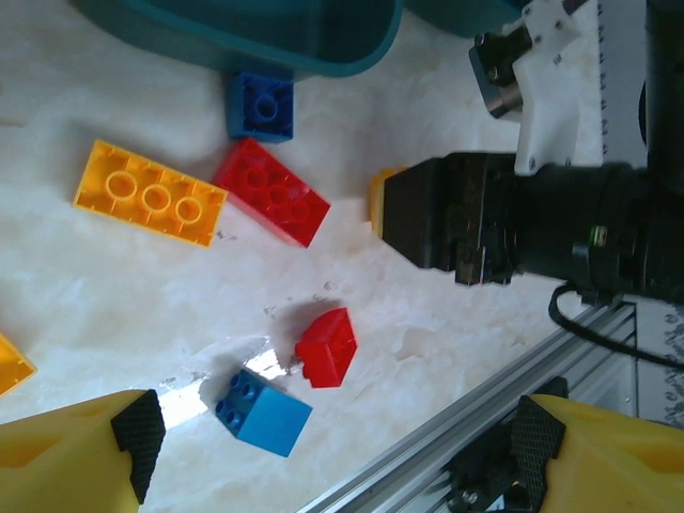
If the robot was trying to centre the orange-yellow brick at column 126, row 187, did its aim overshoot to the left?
No.
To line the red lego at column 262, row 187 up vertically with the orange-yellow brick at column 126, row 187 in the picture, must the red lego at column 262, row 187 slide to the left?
Yes.
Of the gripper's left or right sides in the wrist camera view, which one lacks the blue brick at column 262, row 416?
Right.
